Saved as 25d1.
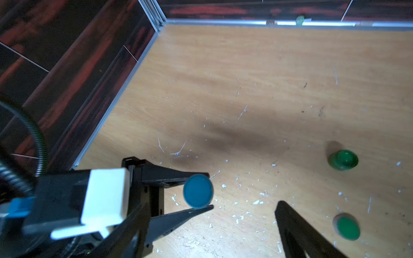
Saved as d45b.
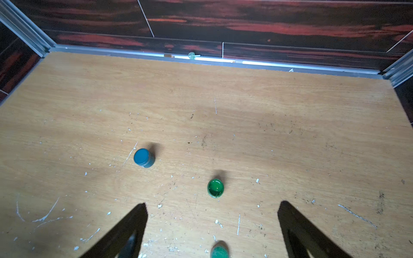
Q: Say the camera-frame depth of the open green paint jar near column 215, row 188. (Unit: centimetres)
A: Approx. 28.5 cm.
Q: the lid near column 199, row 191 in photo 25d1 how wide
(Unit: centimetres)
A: Approx. 3.2 cm.
